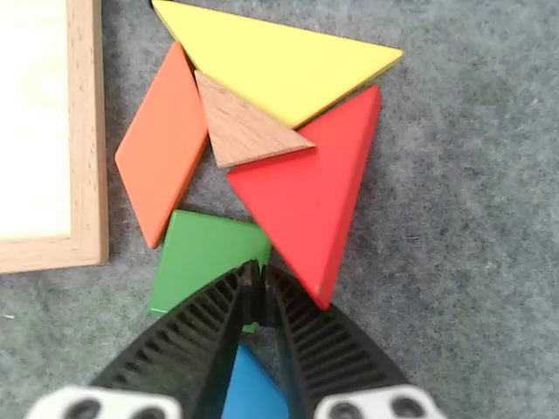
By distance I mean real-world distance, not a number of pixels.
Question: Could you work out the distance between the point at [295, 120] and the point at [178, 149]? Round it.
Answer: roughly 4 cm

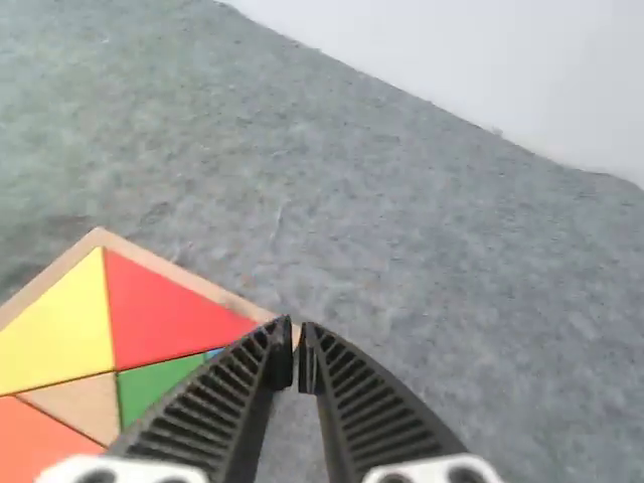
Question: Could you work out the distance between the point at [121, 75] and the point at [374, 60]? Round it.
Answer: roughly 21 cm

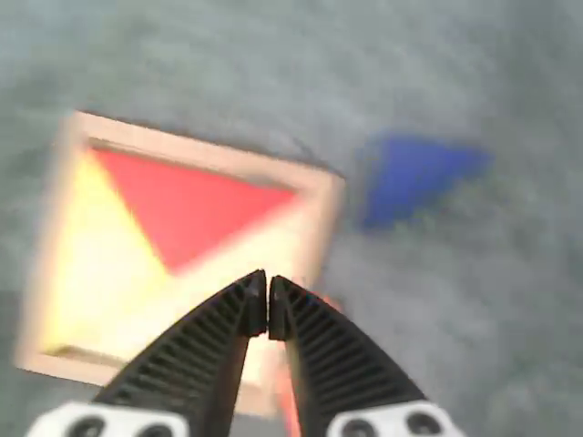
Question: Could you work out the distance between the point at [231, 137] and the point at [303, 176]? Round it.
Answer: roughly 4 cm

